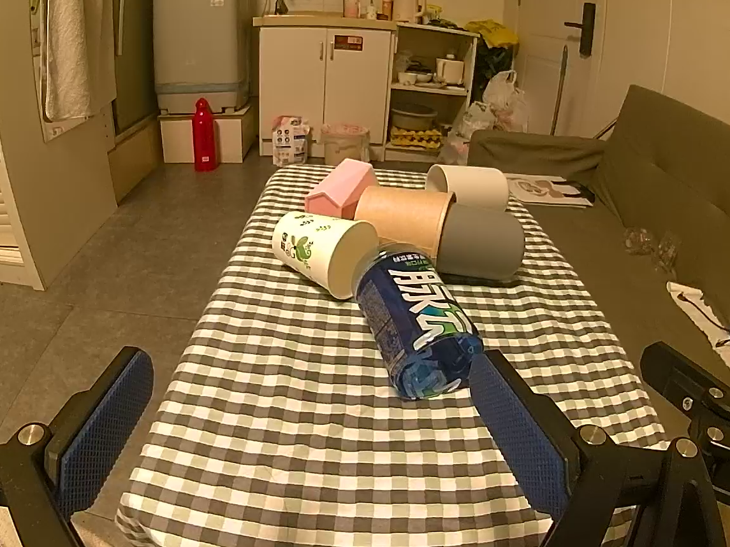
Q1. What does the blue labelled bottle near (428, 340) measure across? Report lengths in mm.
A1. about 62 millimetres

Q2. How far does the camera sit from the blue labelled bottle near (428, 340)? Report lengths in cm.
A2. about 22.3 centimetres

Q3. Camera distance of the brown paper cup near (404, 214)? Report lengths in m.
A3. about 0.358 metres

